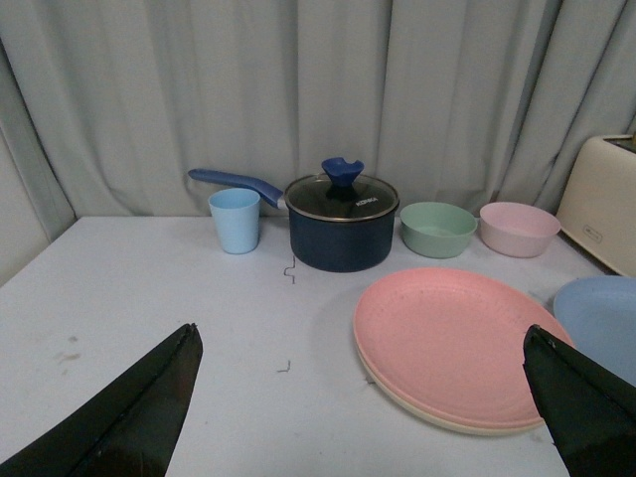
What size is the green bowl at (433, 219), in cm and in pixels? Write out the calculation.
Real size ≈ 11.2 cm
Edge pixels: (401, 230), (475, 230)
Size in pixels = 475 − 401 = 74 px
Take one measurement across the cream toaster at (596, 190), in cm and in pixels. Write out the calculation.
Real size ≈ 18.8 cm
Edge pixels: (596, 136), (596, 257)
Size in pixels = 257 − 136 = 121 px
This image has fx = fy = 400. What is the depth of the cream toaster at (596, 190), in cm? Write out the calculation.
Distance from the camera = focal length × real size / size in pixels = 400 × 18.8 / 121 = 62.1 cm
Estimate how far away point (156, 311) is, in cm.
50.1
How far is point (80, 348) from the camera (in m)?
0.448
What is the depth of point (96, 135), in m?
0.619
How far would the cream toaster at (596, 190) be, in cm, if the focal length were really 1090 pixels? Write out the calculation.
Distance from the camera = focal length × real size / size in pixels = 1090 × 18.8 / 121 = 169.4 cm
